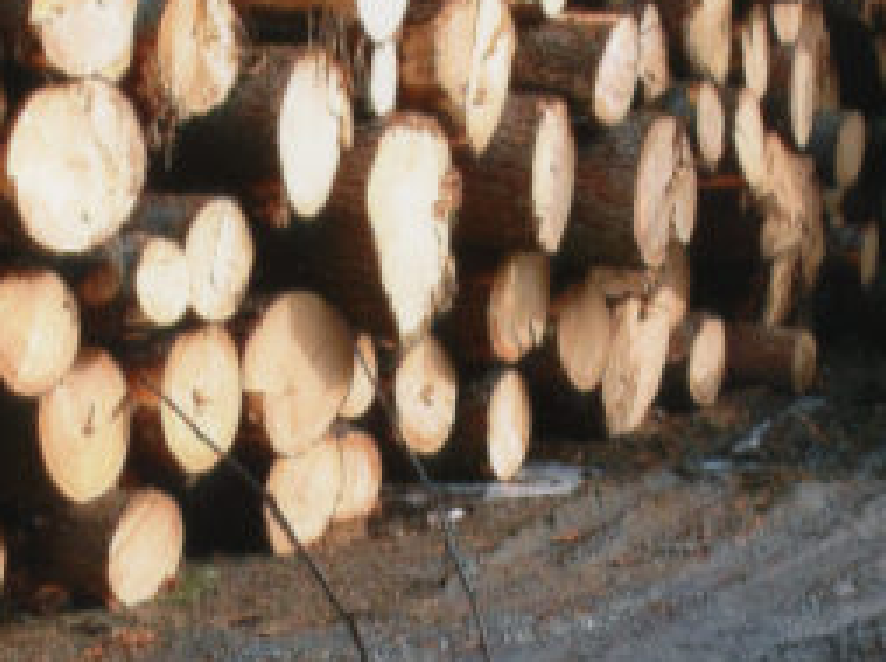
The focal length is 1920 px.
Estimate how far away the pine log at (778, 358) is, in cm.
761.3
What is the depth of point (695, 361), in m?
7.232
